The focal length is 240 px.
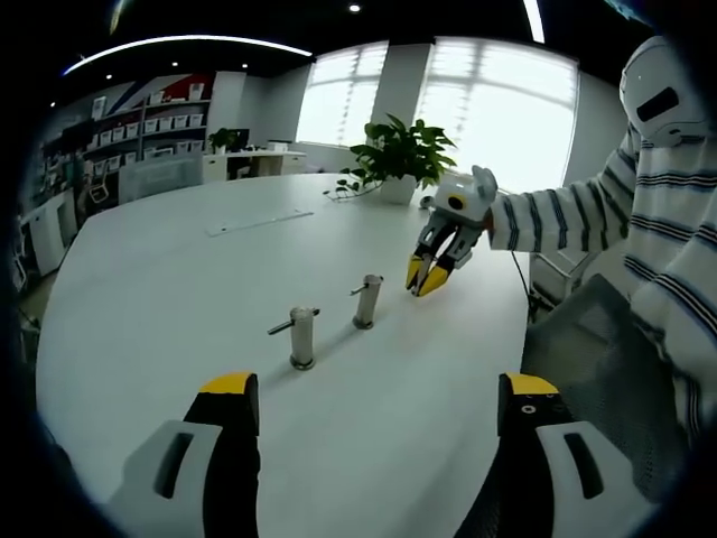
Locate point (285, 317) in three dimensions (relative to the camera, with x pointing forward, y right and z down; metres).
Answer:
(0.268, -0.107, 0.052)

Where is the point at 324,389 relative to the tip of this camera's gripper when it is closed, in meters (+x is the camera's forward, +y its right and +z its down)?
(0.082, -0.050, 0.048)

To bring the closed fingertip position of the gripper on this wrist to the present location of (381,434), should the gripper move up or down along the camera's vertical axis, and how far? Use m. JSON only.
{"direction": "down", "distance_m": 0.077}

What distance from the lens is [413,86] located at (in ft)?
6.918

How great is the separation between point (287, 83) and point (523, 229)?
16.386 ft

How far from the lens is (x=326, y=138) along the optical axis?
3175mm

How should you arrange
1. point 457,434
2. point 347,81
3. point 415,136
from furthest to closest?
point 347,81
point 415,136
point 457,434

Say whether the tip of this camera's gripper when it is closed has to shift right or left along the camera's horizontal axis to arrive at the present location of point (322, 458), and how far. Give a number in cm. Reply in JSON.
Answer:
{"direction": "left", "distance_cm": 4.4}

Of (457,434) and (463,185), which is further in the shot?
(463,185)

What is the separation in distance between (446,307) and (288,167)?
3111 mm

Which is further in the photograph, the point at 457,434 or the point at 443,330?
the point at 443,330

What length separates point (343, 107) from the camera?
283.3 centimetres

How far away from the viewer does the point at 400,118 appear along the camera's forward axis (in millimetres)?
2350

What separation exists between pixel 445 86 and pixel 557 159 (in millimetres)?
1427

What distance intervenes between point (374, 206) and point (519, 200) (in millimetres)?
542

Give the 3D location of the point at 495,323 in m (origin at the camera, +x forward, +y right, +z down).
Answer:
(0.339, 0.193, 0.078)

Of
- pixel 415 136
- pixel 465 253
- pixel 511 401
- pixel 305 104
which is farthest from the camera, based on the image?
pixel 305 104

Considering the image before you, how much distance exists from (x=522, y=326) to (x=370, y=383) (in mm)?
289

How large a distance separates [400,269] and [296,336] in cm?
27.3

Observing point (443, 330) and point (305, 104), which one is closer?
point (443, 330)

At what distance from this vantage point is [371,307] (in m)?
0.270

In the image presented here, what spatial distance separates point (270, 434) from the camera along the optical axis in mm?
146

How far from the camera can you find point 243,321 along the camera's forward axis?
0.245m

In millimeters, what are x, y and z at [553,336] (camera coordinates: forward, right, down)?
(279, 275, 96)

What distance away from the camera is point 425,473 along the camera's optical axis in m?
0.139

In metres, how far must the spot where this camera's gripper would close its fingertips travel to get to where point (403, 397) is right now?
0.111

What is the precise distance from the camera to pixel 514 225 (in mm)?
325
